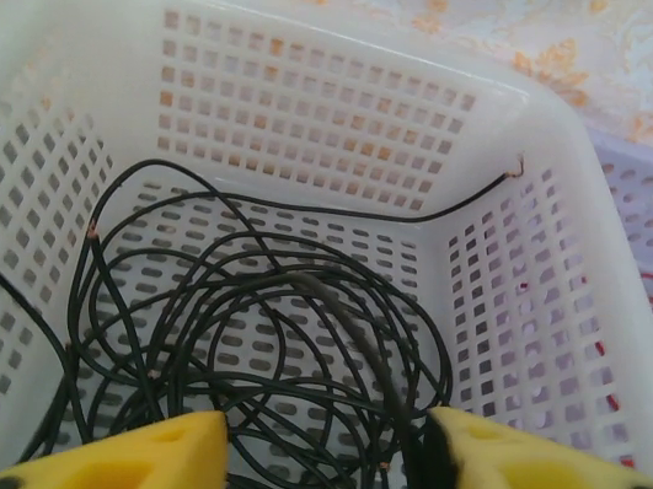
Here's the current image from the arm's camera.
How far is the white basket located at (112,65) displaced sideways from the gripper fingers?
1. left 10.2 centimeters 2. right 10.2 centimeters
1
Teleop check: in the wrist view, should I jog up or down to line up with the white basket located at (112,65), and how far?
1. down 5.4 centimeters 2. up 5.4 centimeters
2
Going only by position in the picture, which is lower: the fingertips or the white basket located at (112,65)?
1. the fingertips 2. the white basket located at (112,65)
1
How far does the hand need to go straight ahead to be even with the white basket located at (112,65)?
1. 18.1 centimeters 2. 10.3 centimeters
1
